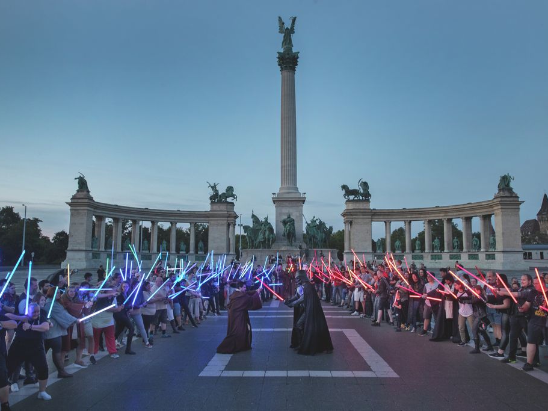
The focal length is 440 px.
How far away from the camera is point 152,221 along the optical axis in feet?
204

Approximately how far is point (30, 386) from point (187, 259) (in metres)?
48.4

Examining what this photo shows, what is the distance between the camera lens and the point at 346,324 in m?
16.1

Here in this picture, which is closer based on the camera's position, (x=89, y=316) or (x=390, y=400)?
(x=390, y=400)

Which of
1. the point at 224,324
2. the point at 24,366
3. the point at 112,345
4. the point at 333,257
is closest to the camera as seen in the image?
the point at 24,366

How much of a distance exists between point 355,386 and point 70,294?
6.04 meters

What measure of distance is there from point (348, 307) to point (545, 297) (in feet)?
43.2

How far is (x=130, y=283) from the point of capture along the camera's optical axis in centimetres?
1217

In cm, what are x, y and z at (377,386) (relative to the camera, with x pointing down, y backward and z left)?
(332, -816, -189)

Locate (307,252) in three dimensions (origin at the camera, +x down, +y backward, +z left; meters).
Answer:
(4.85, -45.86, -3.40)

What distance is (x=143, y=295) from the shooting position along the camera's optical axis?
11885 millimetres

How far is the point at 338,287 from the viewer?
2268 cm

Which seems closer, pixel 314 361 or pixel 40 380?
pixel 40 380

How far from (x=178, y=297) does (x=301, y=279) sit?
5318 millimetres

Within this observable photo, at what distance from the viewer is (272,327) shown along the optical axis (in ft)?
49.8

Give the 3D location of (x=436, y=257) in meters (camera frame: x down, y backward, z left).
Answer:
(6.85, -59.06, -21.44)

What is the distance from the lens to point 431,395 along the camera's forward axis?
771cm

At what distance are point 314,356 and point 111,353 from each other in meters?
4.88

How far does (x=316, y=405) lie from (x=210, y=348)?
17.1 ft

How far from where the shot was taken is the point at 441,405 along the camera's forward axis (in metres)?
7.13

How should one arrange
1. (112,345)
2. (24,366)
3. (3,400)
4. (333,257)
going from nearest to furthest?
(3,400) < (24,366) < (112,345) < (333,257)

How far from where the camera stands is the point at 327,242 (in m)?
53.7

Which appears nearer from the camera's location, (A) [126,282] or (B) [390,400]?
(B) [390,400]
